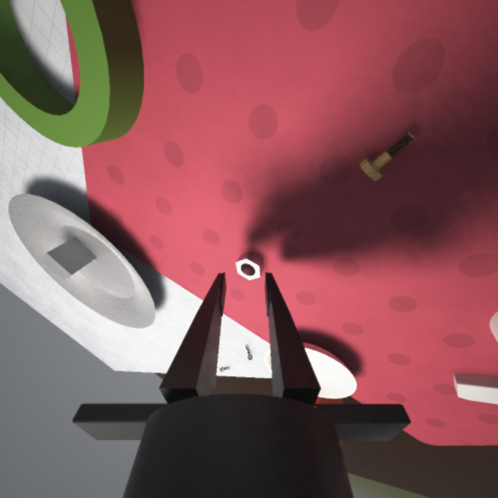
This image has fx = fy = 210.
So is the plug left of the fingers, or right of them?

Right, as far as I can tell.

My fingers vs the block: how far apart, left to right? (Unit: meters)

0.200 meters left, approximately.

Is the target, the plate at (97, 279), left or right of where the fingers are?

Confirmed: left.

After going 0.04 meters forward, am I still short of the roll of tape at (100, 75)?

No

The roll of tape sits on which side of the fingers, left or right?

Confirmed: left.

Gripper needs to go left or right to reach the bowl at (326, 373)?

The answer is right.

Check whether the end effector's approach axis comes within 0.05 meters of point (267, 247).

Yes

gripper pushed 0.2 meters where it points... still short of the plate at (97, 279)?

No

